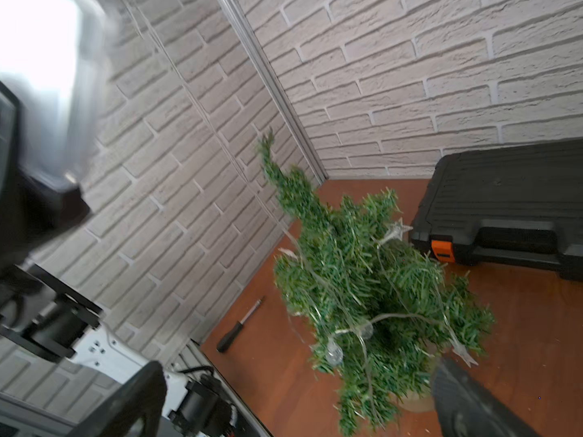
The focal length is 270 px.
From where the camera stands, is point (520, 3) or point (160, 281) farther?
point (160, 281)

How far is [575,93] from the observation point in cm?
46.5

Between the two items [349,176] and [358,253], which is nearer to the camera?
[358,253]

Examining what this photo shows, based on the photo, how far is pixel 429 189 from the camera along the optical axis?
619 millimetres

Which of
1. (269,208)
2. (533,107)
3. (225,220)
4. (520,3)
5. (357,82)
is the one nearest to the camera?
(520,3)

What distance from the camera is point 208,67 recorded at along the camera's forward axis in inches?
32.15

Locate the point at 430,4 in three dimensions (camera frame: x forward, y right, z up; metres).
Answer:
(0.516, 0.267, 0.383)

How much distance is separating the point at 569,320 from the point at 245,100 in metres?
0.906

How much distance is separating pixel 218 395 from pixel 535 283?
61.2 centimetres

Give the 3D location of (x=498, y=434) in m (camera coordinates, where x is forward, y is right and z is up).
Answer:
(0.061, 0.047, -0.046)

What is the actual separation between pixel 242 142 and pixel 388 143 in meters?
0.460

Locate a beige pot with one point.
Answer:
(416,401)

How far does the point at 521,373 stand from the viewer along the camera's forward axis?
1.249ft

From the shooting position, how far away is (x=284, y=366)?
0.596 metres

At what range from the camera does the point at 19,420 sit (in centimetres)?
61.7

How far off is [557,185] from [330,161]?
2.174 ft

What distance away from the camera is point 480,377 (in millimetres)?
403

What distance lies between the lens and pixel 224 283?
90.8cm
